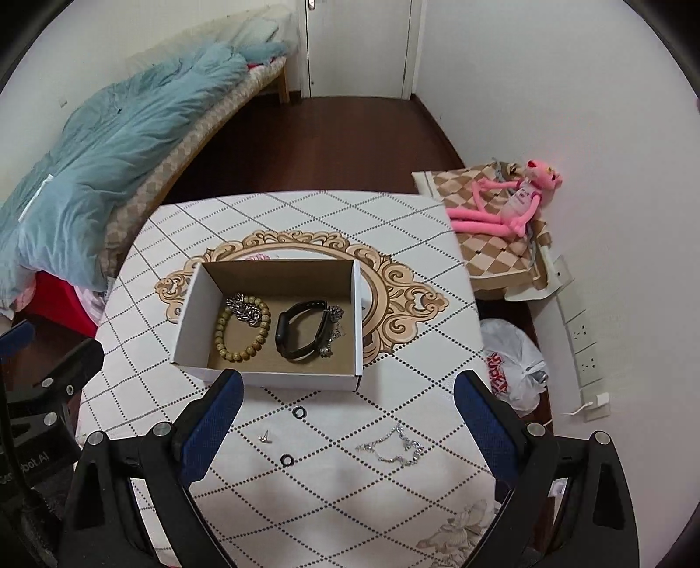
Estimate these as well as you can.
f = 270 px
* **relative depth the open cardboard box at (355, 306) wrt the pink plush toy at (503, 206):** -438 millimetres
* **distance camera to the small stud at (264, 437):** 242 millimetres
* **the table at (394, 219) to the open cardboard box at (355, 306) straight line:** 214 millimetres
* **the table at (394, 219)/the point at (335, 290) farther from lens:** the table at (394, 219)
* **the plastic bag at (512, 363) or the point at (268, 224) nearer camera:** the point at (268, 224)
